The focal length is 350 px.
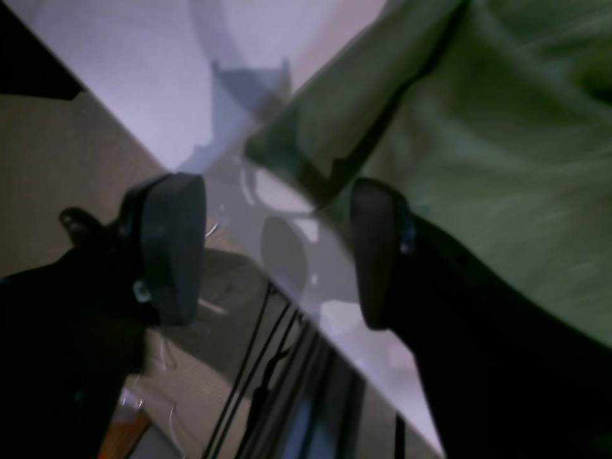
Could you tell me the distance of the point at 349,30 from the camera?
0.140 m

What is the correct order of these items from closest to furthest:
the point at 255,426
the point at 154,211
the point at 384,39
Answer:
the point at 154,211
the point at 384,39
the point at 255,426

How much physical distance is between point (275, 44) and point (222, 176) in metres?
0.066

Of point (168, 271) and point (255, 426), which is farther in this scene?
point (255, 426)

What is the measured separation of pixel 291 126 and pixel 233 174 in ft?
0.136

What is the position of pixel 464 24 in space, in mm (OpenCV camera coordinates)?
(57, -74, 131)

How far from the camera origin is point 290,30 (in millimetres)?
145

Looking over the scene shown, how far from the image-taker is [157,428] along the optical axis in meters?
1.379

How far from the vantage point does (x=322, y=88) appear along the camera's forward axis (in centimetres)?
14.4

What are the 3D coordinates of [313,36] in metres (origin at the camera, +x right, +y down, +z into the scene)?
(0.003, -0.079, 0.144)

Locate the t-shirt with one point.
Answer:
(503, 159)

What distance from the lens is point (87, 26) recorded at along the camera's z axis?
164 mm

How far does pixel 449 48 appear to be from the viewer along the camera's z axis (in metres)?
0.131

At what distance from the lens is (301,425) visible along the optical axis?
245 millimetres

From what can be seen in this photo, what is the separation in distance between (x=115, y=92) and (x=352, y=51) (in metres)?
0.122

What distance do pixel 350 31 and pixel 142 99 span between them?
106mm

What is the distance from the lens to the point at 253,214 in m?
0.180

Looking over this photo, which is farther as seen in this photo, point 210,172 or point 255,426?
point 255,426
